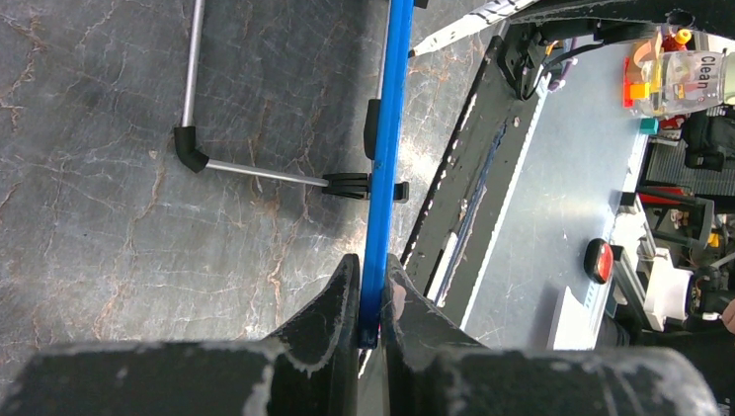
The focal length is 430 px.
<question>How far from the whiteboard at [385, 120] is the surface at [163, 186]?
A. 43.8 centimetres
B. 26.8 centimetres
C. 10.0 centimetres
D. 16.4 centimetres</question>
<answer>D</answer>
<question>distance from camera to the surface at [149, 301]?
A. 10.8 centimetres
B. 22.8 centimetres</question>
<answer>B</answer>
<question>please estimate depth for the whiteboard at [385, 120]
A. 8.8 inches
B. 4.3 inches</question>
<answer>B</answer>
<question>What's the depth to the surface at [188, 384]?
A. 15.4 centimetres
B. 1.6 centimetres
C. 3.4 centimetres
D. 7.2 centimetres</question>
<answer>C</answer>
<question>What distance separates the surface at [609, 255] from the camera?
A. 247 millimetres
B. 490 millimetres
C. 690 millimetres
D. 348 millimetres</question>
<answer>C</answer>
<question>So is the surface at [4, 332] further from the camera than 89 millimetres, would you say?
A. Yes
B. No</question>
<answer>A</answer>
